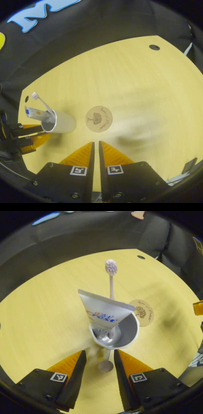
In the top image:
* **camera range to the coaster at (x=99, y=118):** 309 millimetres
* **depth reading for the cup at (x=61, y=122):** 251 millimetres
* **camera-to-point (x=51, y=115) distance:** 240 millimetres
